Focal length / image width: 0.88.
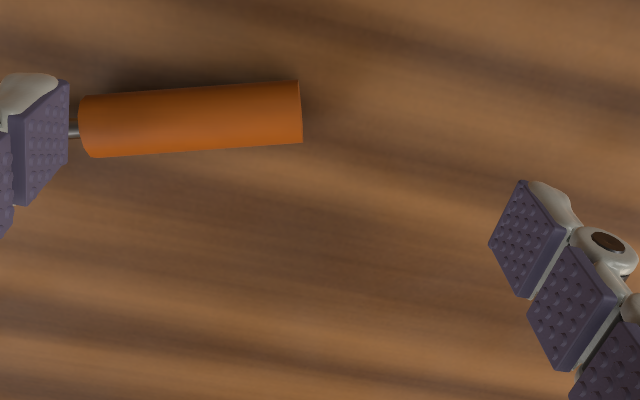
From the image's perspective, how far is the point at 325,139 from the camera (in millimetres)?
176

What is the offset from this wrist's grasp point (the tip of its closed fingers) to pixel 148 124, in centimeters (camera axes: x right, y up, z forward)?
(-4.1, 1.2, 0.4)

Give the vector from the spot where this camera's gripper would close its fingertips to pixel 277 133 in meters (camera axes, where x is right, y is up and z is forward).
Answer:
(-0.006, 0.010, 0.006)

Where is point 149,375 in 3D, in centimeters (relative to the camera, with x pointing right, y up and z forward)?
(-6.9, -7.1, 22.8)

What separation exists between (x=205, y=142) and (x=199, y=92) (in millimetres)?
14

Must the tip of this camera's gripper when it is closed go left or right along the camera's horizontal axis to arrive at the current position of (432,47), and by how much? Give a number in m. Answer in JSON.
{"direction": "right", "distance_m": 0.038}

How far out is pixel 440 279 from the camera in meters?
0.206

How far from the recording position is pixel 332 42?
16.0 cm

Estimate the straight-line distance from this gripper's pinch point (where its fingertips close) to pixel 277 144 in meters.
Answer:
0.017

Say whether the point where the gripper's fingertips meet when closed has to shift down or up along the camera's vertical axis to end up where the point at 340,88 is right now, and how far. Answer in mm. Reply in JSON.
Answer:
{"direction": "up", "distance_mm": 25}

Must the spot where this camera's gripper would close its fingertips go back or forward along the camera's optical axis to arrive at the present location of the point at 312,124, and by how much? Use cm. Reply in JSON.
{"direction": "forward", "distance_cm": 2.3}

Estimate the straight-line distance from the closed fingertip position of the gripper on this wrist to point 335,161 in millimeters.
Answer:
32

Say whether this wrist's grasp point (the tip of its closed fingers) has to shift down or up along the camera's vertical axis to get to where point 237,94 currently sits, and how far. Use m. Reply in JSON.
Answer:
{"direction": "up", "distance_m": 0.021}

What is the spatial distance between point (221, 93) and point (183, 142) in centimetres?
1.7

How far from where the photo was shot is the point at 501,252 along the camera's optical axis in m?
0.154

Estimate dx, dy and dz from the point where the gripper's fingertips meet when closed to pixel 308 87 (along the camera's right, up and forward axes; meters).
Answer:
(0.002, 0.025, 0.017)

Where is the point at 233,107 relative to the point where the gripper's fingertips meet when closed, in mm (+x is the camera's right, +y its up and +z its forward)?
(-18, 17, 3)

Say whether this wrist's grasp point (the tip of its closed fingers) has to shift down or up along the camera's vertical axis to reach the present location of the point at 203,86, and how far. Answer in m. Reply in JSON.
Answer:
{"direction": "up", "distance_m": 0.024}

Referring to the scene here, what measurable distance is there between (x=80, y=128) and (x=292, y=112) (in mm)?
58

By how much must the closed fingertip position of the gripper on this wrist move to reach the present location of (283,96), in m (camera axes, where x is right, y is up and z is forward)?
(-0.004, 0.020, 0.004)
